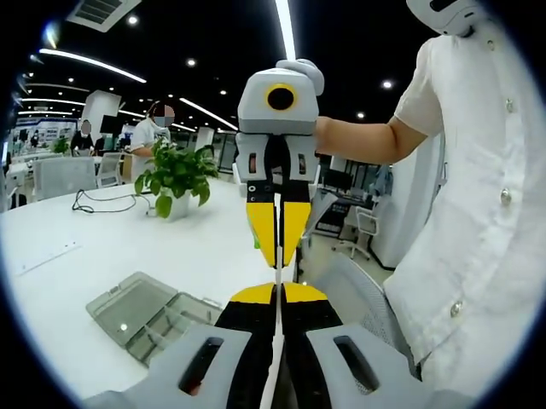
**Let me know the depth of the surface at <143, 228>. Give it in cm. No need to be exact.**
49 cm

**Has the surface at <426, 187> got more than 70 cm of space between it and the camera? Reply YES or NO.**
YES

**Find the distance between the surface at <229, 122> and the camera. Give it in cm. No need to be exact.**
479 cm

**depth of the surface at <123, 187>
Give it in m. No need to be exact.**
0.83 m

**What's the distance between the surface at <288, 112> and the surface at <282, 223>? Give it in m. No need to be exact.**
0.10 m

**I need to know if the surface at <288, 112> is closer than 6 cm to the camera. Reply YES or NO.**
NO

